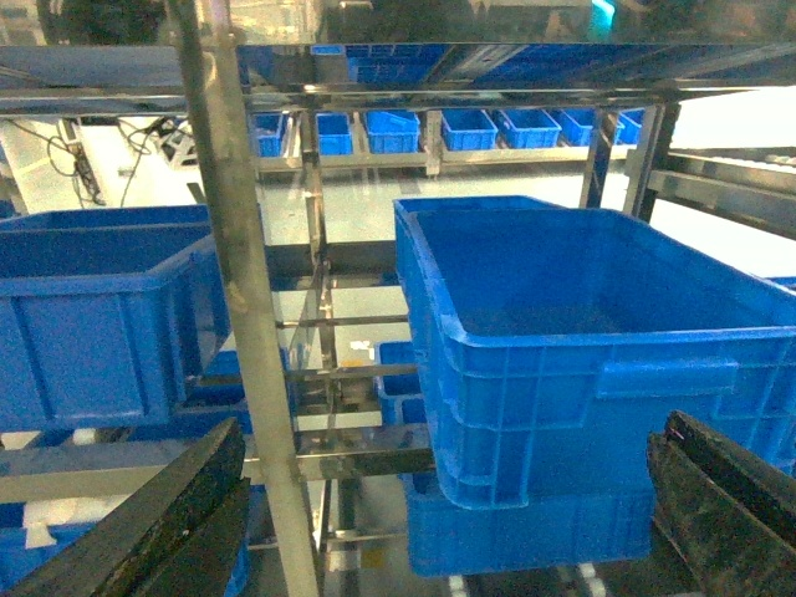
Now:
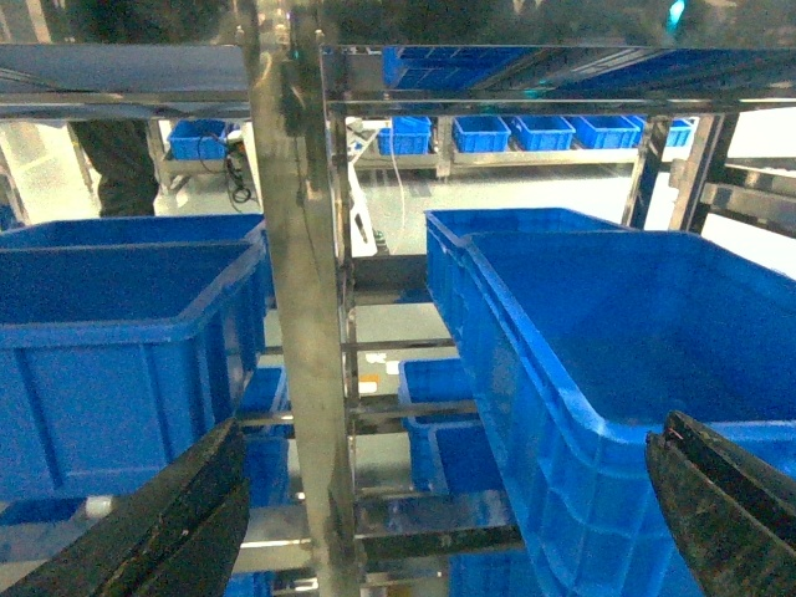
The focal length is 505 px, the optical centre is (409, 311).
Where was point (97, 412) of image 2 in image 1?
[81, 353]
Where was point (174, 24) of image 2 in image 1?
[125, 29]
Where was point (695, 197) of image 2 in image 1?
[643, 183]
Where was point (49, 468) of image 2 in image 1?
[41, 401]
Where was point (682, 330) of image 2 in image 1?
[610, 297]
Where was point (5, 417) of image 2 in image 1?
[4, 356]
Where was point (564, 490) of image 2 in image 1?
[451, 401]
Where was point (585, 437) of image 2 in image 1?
[453, 347]
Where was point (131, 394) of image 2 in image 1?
[109, 337]
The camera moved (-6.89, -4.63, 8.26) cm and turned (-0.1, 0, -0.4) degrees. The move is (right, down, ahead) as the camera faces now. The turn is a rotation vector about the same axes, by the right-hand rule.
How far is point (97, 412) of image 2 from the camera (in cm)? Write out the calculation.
Same point in image 1: (81, 353)
Lens distortion: small
Corrected for the turn = (81, 353) rotated by (0.1, 0, 0.4) degrees = (81, 350)
Shift in y = 350 - 412 = -62 px
Pixels from centre = 350 - 311 = 39 px
Depth = (focal length * move down - pixels from centre * move ahead) / shift = (505 * (-4.63) - 39 * 8.26) / (-62) = (-2338.15 - 322.14) / (-62) = -2660.29 / (-62) = 42.9 cm
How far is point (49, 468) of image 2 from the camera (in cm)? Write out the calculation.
Same point in image 1: (41, 401)
Lens distortion: small
Corrected for the turn = (41, 401) rotated by (0.1, 0, 0.4) degrees = (40, 398)
Shift in y = 398 - 468 = -70 px
Pixels from centre = 398 - 311 = 87 px
Depth = (focal length * move down - pixels from centre * move ahead) / shift = (505 * (-4.63) - 87 * 8.26) / (-70) = (-2338.15 - 718.62) / (-70) = -3056.77 / (-70) = 43.7 cm
